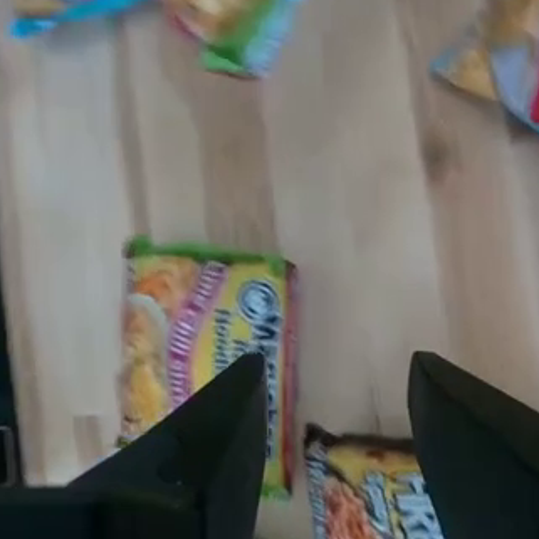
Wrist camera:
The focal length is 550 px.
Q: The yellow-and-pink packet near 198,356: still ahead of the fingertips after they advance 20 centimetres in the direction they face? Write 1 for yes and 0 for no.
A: 0
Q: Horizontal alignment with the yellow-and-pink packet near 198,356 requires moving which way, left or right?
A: left
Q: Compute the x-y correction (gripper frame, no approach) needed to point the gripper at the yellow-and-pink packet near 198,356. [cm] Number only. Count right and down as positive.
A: [-6.1, 8.5]
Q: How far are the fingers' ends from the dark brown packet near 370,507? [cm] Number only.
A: 16.2
